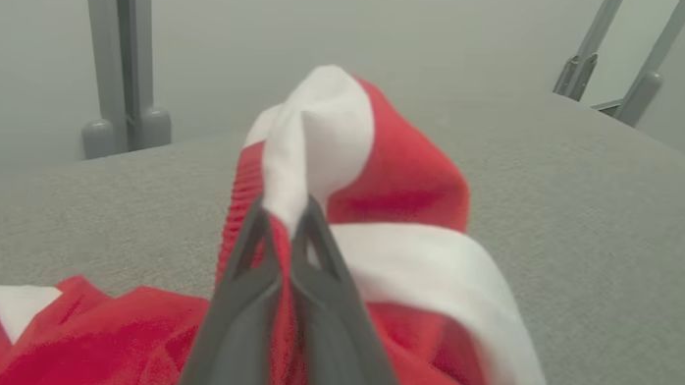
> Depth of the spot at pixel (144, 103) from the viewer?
approximately 24 in
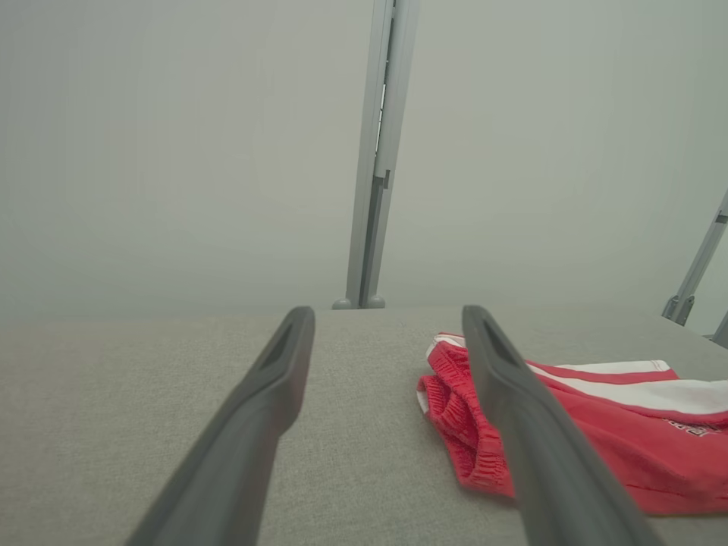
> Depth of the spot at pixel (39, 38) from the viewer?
approximately 20 in
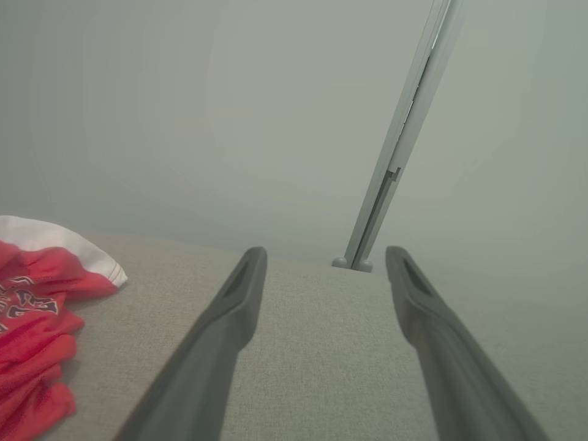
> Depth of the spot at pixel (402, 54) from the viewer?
approximately 23 in
